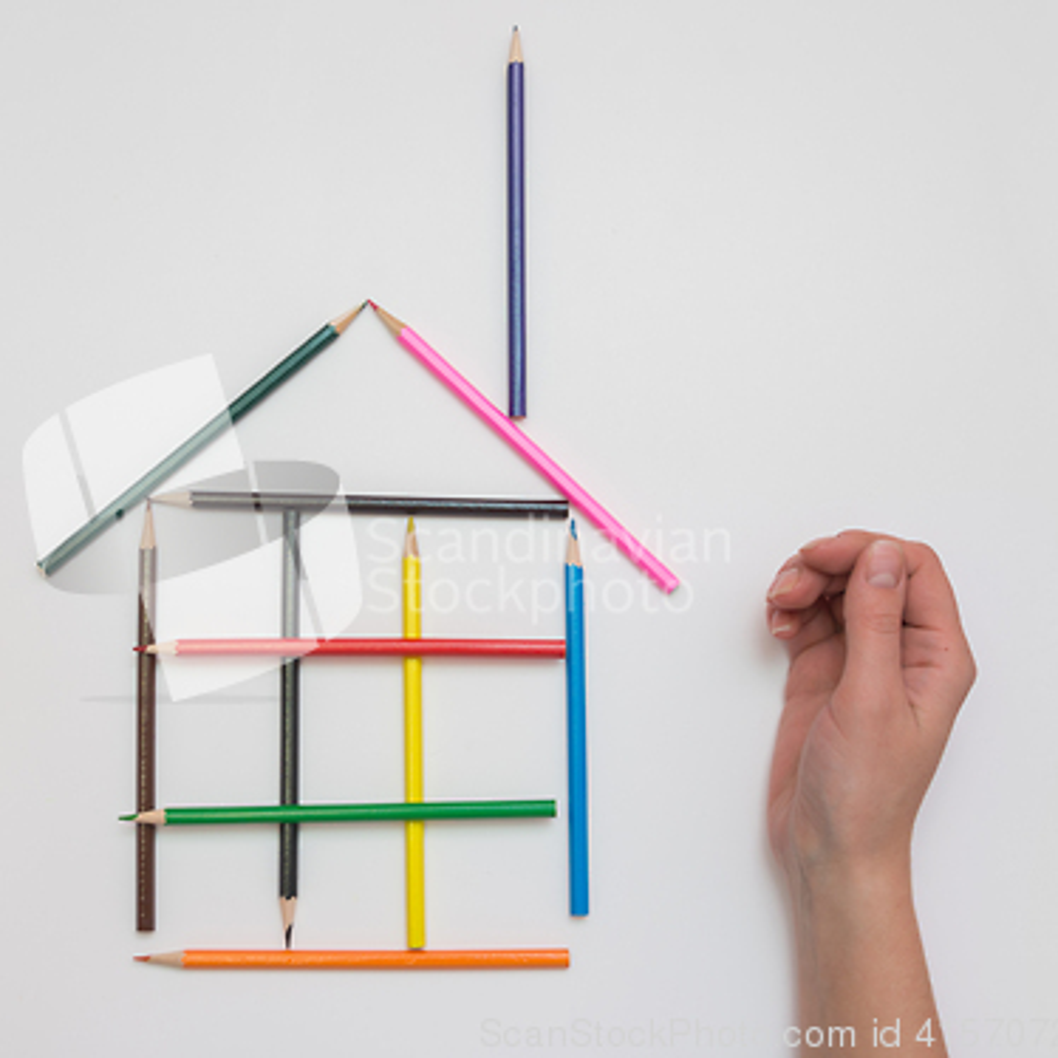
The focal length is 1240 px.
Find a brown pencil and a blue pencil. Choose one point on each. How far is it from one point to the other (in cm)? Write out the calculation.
Brown pencil: pixel (148, 725), depth ~ 50.4 cm
Blue pencil: pixel (516, 222), depth ~ 52.4 cm
Offset in the image plane ~ 25.8 cm
Depth offset = 52.4 - 50.4 = 2.0 cm
Straight-line distance = sqrt(offset in the image plane**2 + depth offset**2) = sqrt(25.8**2 + 2.0**2) = 25.9 cm
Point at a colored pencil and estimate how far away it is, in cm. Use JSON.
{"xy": [360, 960], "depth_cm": 49.9}
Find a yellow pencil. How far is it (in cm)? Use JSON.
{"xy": [414, 739], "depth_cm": 50.4}
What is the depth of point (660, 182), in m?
0.537
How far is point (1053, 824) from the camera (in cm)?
52.1
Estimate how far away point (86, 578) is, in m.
0.517
